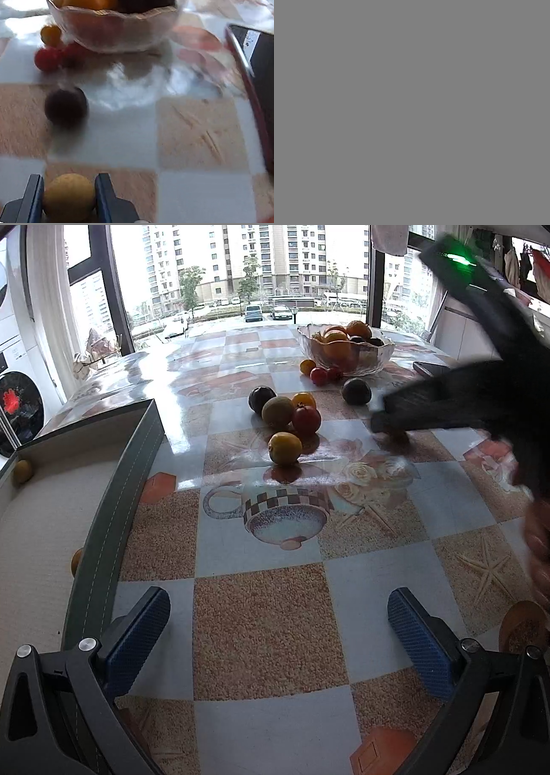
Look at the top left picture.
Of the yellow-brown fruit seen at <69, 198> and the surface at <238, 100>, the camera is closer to the yellow-brown fruit seen at <69, 198>.
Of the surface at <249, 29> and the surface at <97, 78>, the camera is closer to the surface at <97, 78>.
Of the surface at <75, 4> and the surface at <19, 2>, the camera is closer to the surface at <75, 4>.
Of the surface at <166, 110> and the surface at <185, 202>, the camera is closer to the surface at <185, 202>.
